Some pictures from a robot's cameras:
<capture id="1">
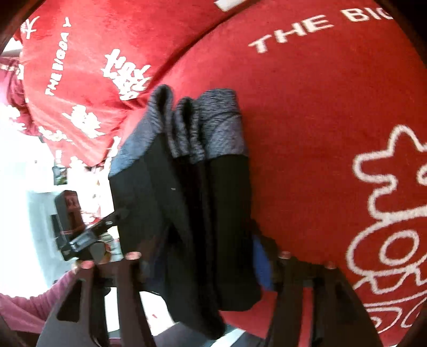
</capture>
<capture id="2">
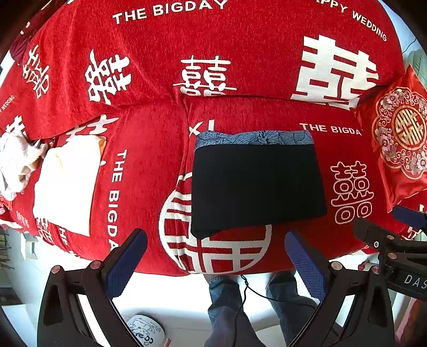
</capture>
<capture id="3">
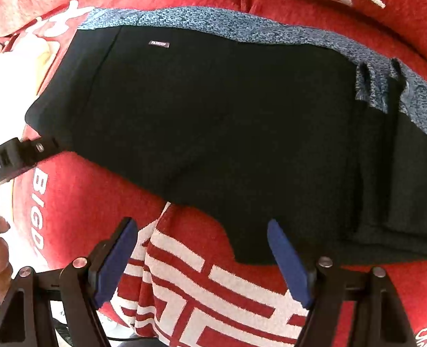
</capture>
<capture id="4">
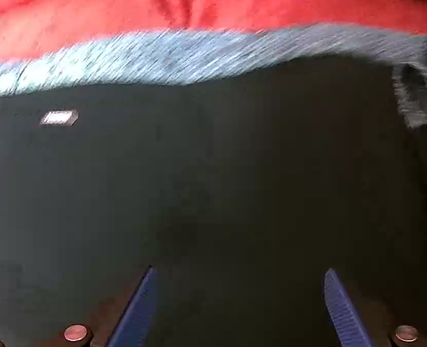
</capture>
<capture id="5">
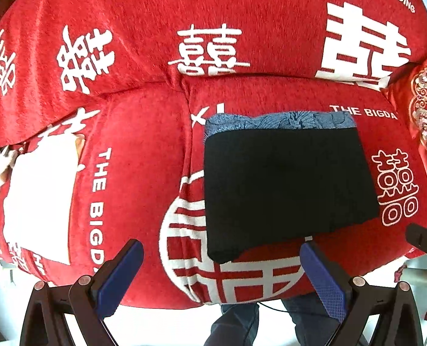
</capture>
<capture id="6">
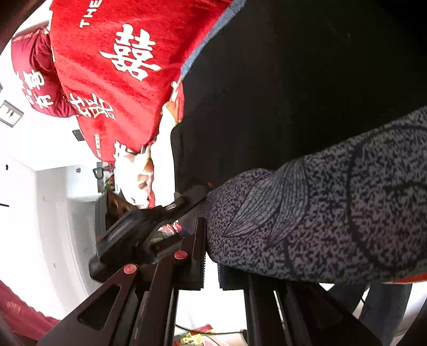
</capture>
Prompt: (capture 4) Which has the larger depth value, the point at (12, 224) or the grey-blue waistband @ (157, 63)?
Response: grey-blue waistband @ (157, 63)

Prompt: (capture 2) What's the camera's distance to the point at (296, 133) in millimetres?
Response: 330

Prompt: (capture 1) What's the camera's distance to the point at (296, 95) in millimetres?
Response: 103

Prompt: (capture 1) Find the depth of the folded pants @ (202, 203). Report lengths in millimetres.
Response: 98

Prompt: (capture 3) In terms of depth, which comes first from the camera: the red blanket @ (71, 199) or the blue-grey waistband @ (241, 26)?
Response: blue-grey waistband

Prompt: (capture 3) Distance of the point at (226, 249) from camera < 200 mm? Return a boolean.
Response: true

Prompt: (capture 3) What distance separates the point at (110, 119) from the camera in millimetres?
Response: 175

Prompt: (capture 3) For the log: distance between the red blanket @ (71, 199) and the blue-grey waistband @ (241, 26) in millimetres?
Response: 267

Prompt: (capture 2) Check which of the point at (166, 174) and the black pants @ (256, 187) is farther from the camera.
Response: point at (166, 174)

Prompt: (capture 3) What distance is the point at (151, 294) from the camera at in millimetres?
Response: 197

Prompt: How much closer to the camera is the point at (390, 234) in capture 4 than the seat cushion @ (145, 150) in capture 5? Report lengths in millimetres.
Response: 255

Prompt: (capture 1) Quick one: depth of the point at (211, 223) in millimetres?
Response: 97

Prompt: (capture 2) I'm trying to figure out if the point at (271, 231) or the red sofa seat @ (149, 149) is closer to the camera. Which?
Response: point at (271, 231)

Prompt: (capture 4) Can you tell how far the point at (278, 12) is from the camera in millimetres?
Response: 211

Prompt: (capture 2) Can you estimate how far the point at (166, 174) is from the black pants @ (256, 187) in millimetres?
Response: 243

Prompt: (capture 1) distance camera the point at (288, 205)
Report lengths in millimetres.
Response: 109

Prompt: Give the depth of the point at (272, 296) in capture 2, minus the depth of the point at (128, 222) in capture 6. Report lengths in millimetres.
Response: 452

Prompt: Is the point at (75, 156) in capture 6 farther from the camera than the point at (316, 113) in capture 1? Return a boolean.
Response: true

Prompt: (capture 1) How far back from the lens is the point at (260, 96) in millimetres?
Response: 129

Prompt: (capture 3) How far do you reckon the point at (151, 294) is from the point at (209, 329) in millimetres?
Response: 76

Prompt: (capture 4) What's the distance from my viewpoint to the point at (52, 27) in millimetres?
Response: 226

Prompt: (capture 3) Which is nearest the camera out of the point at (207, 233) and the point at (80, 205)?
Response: point at (207, 233)

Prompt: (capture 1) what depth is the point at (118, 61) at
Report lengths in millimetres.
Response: 247

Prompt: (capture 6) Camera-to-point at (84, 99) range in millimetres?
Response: 525

